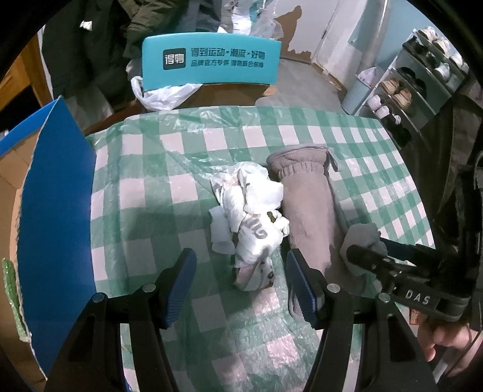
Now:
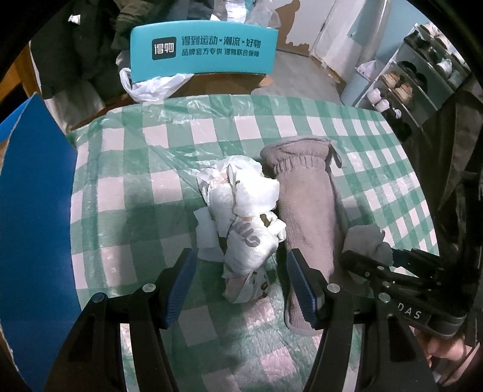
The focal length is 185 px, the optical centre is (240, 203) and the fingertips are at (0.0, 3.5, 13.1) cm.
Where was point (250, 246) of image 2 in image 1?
[259, 238]
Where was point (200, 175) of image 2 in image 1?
[214, 179]
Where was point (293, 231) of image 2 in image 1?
[296, 227]
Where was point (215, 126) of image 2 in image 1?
[225, 134]
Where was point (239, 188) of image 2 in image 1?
[249, 189]
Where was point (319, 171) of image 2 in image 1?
[318, 175]
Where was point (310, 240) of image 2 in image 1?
[312, 235]
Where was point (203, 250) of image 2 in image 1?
[216, 244]
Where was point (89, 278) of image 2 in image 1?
[110, 270]
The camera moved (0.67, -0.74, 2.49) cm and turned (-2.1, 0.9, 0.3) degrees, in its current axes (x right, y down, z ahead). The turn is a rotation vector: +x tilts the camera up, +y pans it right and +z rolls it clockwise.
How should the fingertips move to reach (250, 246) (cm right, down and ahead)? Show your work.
Same point in image 1: (259, 238)
Lens distortion: small
Corrected for the turn = (259, 238) rotated by (2.1, -0.9, -0.3) degrees = (256, 231)
Parallax in y = 231 - 246 = -15 px
Pixels from centre = 231 - 203 = 28 px
Depth = (focal length * move down - pixels from centre * move ahead) / parallax = (185 * (-0.74) - 28 * 2.49) / (-15) = (-136.9 - 69.72) / (-15) = -206.62 / (-15) = 13.8 cm
Right of the camera = (x - centre x) * depth / focal length = (250 - 240) * 13.8 / 185 = 0.7 cm
Down from the camera = (y - centre y) * depth / focal length = (246 - 203) * 13.8 / 185 = 3.2 cm
Offset = (right, down, depth) - fingertips = (0.7, 3.2, 13.8) - (0.0, 3.5, 13.1) = (0.7, -0.3, 0.7) cm
Between the fingers? maybe
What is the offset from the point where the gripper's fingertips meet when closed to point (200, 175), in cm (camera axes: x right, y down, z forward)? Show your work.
Same point in image 1: (214, 179)
Lens distortion: small
Corrected for the turn = (214, 179) rotated by (2.1, -0.9, -0.3) degrees = (211, 172)
Parallax in x = 211 - 200 = 11 px
Pixels from centre = 211 - 240 = -29 px
Depth = (focal length * move right - pixels from centre * move ahead) / parallax = (185 * 0.67 - (-29) * 2.49) / 11 = (123.95 - (-72.21)) / 11 = 196.16 / 11 = 17.8 cm
Right of the camera = (x - centre x) * depth / focal length = (200 - 240) * 17.8 / 185 = -3.8 cm
Down from the camera = (y - centre y) * depth / focal length = (175 - 203) * 17.8 / 185 = -2.7 cm
Offset = (right, down, depth) - fingertips = (-3.8, -2.7, 17.8) - (0.0, 3.5, 13.1) = (-3.8, -6.2, 4.7) cm
Between the fingers? no
